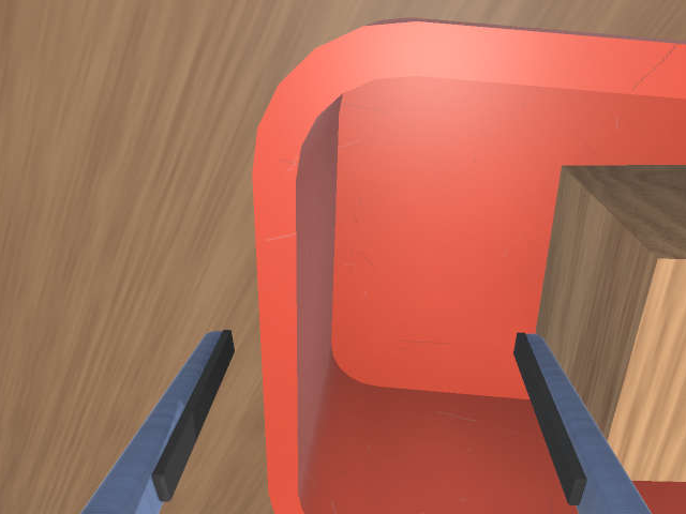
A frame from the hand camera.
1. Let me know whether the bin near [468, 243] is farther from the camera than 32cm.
No
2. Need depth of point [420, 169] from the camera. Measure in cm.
I'd say 12.7cm.
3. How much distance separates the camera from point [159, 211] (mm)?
Approximately 145mm.
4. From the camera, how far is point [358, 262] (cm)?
14.2cm from the camera.
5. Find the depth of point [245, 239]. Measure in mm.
146mm from the camera.
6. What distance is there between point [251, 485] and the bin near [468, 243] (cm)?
My estimate is 13.7cm.
